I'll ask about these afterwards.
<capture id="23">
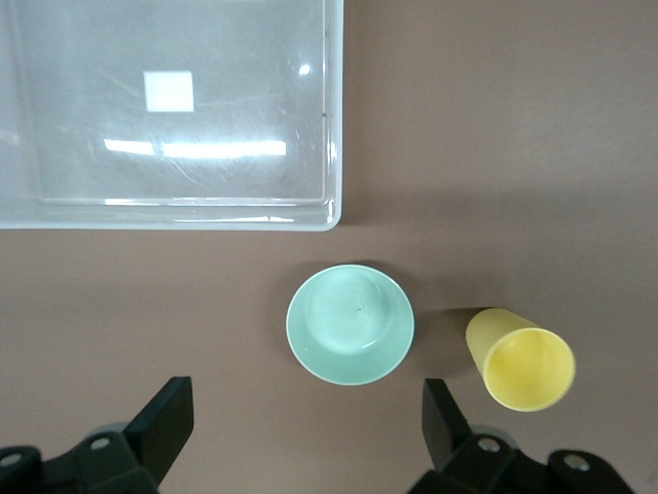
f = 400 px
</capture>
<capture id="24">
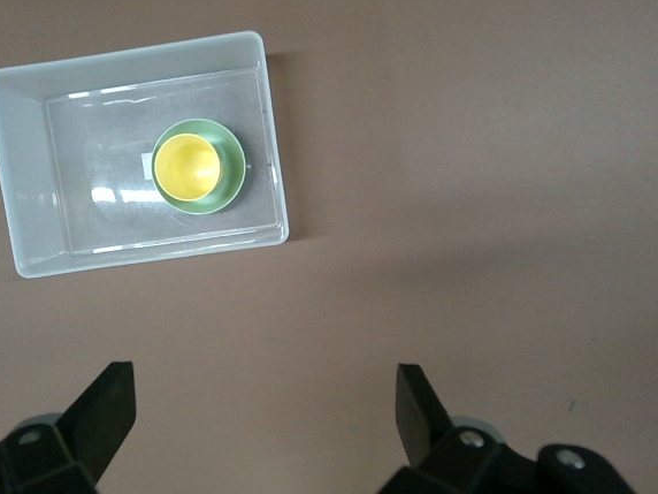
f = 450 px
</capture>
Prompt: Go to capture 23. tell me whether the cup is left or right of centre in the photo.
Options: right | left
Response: right

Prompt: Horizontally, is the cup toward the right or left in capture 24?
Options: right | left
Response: left

